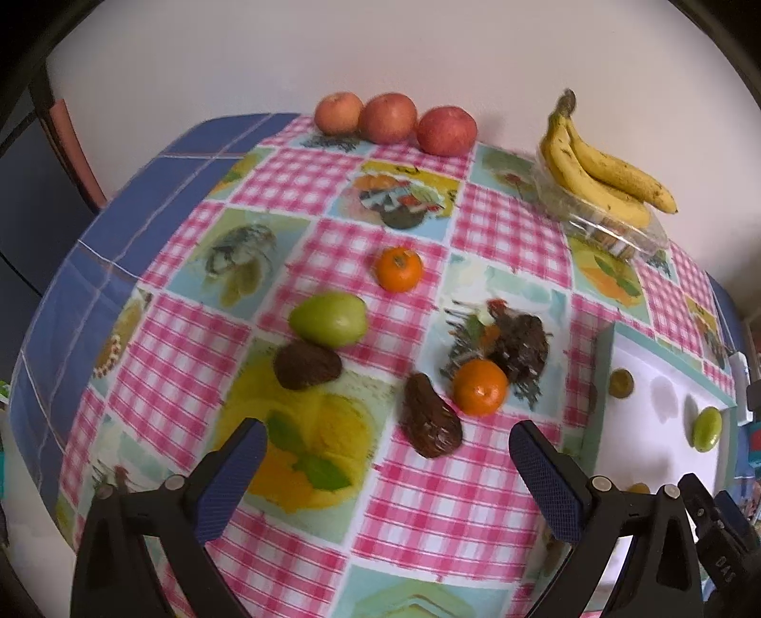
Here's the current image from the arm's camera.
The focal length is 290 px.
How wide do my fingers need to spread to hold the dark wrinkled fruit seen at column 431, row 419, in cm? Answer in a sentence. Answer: Width-wise, the dark wrinkled fruit seen at column 431, row 419 comes in at 3.1 cm.
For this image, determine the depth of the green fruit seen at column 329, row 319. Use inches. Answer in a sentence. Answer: The green fruit seen at column 329, row 319 sits 7.0 in from the camera.
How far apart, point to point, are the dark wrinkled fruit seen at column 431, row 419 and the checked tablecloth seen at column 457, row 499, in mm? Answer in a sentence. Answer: The checked tablecloth seen at column 457, row 499 lies at a distance from the dark wrinkled fruit seen at column 431, row 419 of about 61 mm.
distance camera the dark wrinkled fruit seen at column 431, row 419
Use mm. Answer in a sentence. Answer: In camera coordinates, the dark wrinkled fruit seen at column 431, row 419 has a depth of 158 mm.
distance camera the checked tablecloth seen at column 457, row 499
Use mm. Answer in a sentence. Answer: The range from the camera to the checked tablecloth seen at column 457, row 499 is 161 mm.
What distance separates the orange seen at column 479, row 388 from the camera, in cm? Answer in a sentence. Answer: The orange seen at column 479, row 388 lies at roughly 16.6 cm from the camera.
